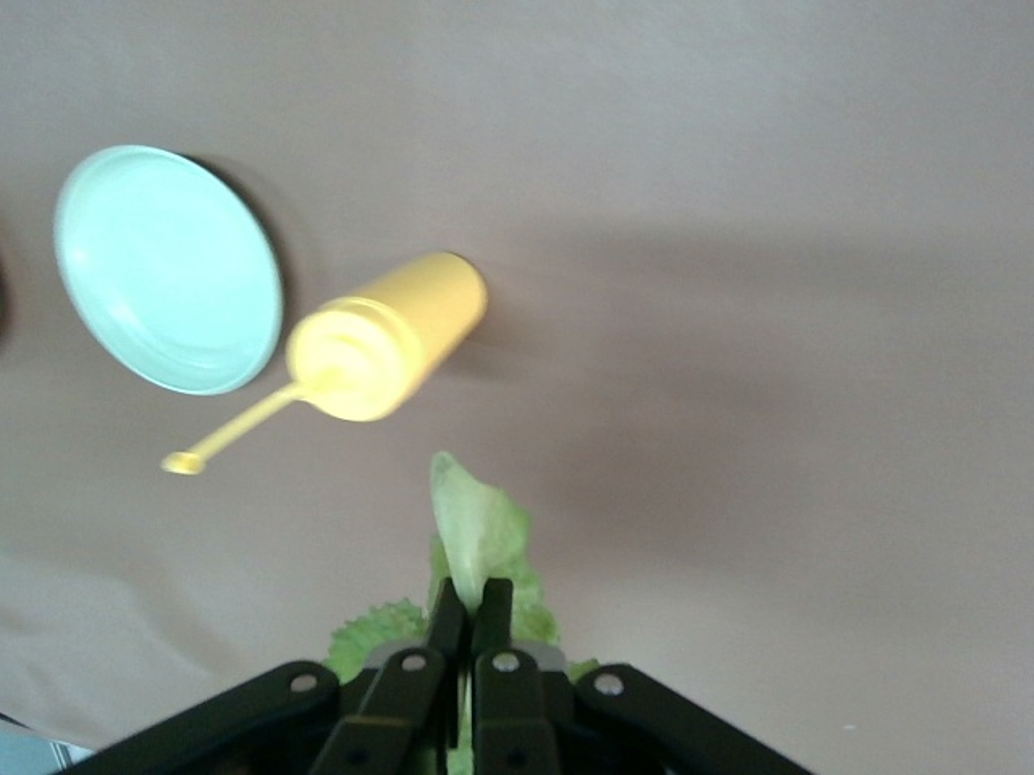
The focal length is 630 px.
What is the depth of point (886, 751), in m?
0.540
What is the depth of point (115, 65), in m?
0.463
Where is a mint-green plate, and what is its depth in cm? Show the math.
Location: (167, 262)
Endpoints: (72, 173), (264, 364)
Size in pixels = sqrt((264 - 72)^2 + (364 - 173)^2) = 271 px
Physical size: about 20.2 cm
Distance = focal length * physical size / size in pixels = 630 * 20.2 / 271 = 47.0 cm
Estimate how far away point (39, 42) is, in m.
0.470
